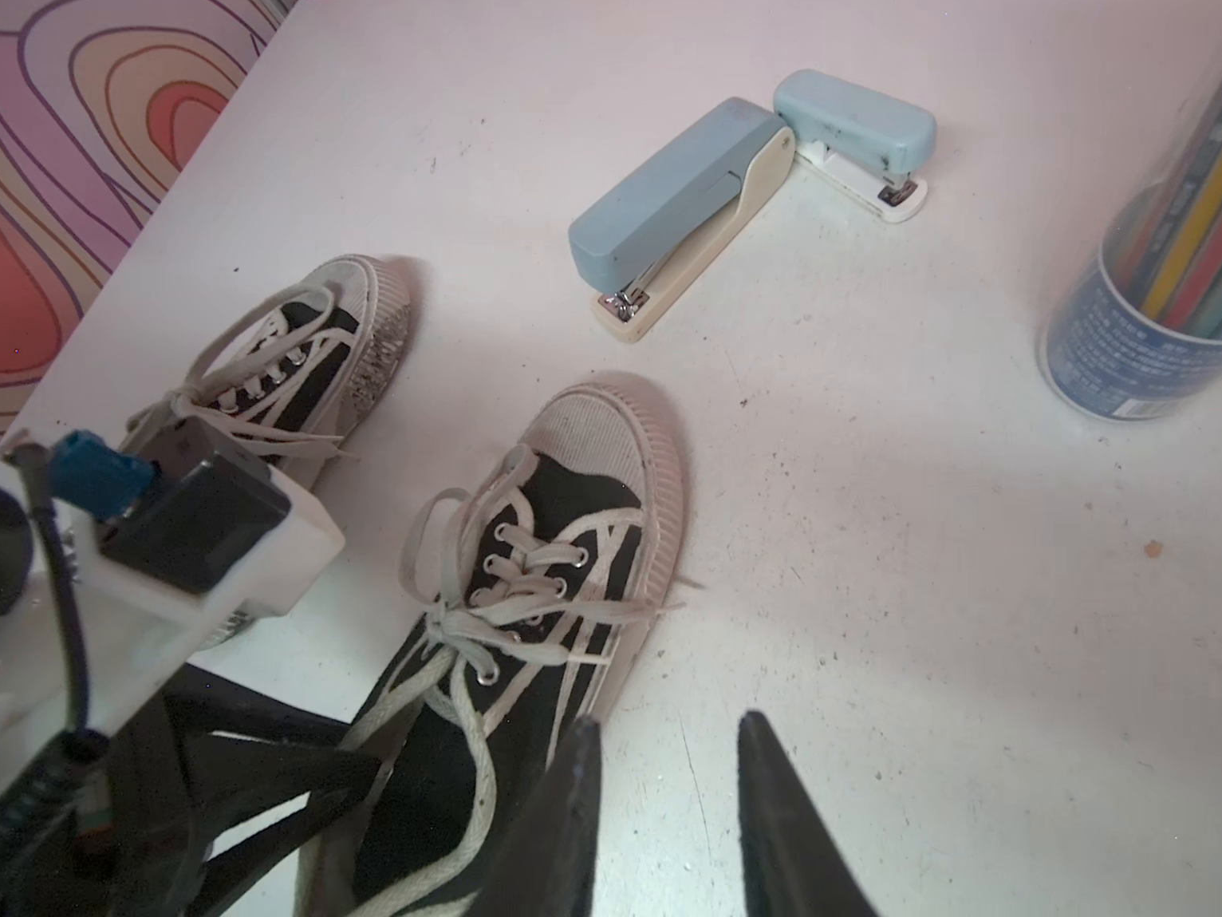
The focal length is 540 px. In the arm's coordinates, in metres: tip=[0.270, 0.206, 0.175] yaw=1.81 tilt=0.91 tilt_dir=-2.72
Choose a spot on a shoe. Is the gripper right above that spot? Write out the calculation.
Shoe: at (519, 649)
Spot straight below the gripper: (757, 719)
Gap right in the picture ≈ -0.092 m
Gap up in the picture ≈ 0.024 m
Picture right, in the arm's axes = (cos(yaw), sin(yaw)) = (cos(1.81), sin(1.81)) = (-0.237, 0.972)
Picture up, in the arm's axes = (-sin(yaw), cos(yaw)) = (-0.972, -0.237)
Move = gap right · picture right + gap up · picture up = -0.092 · (-0.237, 0.972) + 0.024 · (-0.972, -0.237) = (-0.002, -0.095) m
Goal = tip + move = (0.270, 0.206) + (-0.002, -0.095) = (0.268, 0.111) m
Length of the move = √((-0.002)² + (-0.095)²) = 0.095 m
Lined up (within 0.02 m)? 0.095 ≥ 0.02, so no
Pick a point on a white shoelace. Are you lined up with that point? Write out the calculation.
White shoelace: at (200, 389)
Spot straight below the gripper: (757, 719)
Gap right in the picture ≈ -0.296 m
Gap up in the picture ≈ 0.150 m
Picture right, in the arm's axes = (cos(yaw), sin(yaw)) = (cos(1.81), sin(1.81)) = (-0.237, 0.972)
Picture up, in the arm's axes = (-sin(yaw), cos(yaw)) = (-0.972, -0.237)
Move = gap right · picture right + gap up · picture up = -0.296 · (-0.237, 0.972) + 0.150 · (-0.972, -0.237) = (-0.076, -0.323) m
Goal = tip + move = (0.270, 0.206) + (-0.076, -0.323) = (0.194, -0.117) m
Length of the move = √((-0.076)² + (-0.323)²) = 0.332 m
Lined up (within 0.02 m)? 0.332 ≥ 0.02, so no
